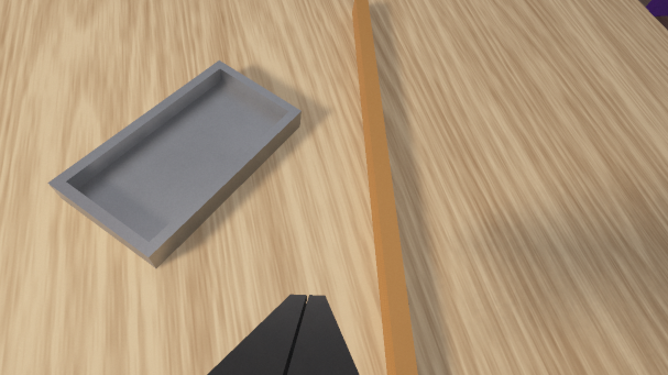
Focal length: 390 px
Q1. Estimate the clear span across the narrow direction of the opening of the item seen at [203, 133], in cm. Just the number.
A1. 5

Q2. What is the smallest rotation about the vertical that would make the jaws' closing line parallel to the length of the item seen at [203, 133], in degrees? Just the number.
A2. 59

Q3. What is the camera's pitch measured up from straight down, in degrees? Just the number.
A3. 33

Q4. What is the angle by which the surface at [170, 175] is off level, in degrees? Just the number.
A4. 0

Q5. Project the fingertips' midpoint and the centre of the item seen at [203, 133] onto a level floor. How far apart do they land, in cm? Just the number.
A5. 11

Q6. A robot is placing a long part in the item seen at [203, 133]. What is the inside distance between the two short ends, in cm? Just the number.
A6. 10

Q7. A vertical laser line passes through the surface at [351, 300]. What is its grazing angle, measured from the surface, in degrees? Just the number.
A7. 90

